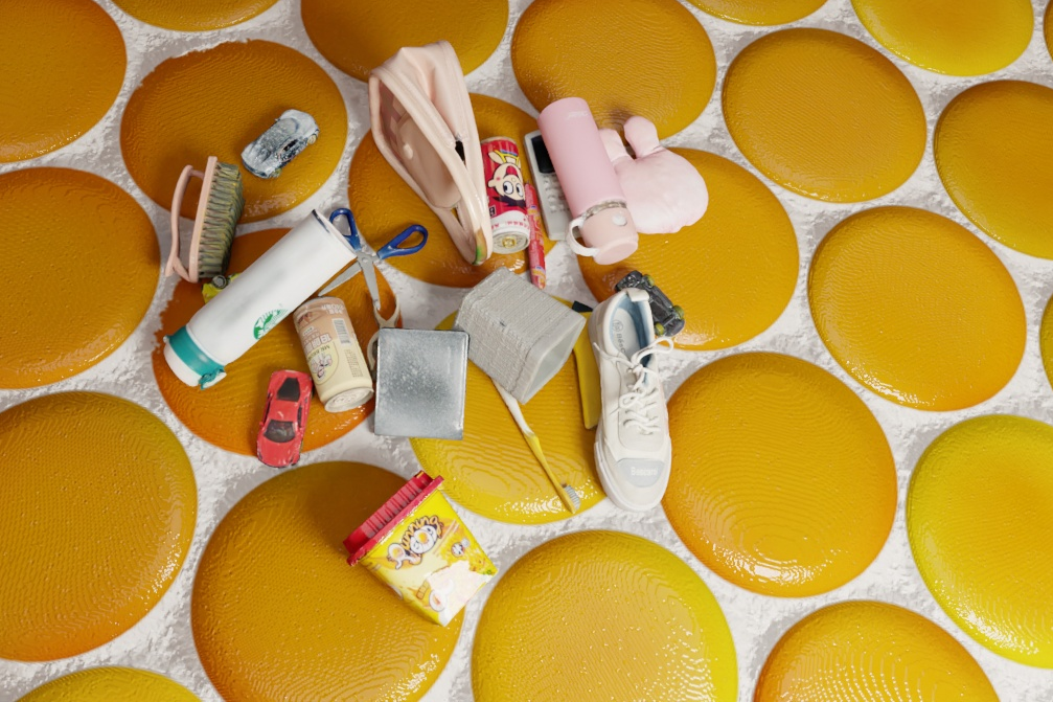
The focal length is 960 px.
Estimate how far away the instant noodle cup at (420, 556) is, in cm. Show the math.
Opposite edges: (381, 506), (472, 597)
Physical size: about 12.7 cm
Size in pixels = sqrt((472 - 381)^2 + (597 - 506)^2) = 129 px
Distance = focal length * physical size / size in pixels = 960 * 12.7 / 129 = 94.5 cm
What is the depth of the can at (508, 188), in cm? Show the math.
Opposite edges: (499, 136), (512, 253)
Physical size: about 14.0 cm
Size in pixels = sqrt((512 - 499)^2 + (253 - 136)^2) = 118 px
Distance = focal length * physical size / size in pixels = 960 * 14.0 / 118 = 113.9 cm
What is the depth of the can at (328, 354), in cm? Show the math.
Opposite edges: (313, 298), (351, 409)
Physical size: about 12.6 cm
Size in pixels = sqrt((351 - 313)^2 + (409 - 298)^2) = 117 px
Distance = focal length * physical size / size in pixels = 960 * 12.6 / 117 = 103.4 cm
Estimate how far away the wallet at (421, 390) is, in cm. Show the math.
Opposite edges: (420, 329), (420, 438)
Physical size: about 11.6 cm
Size in pixels = 438 - 329 = 109 px
Distance = focal length * physical size / size in pixels = 960 * 11.6 / 109 = 102.2 cm
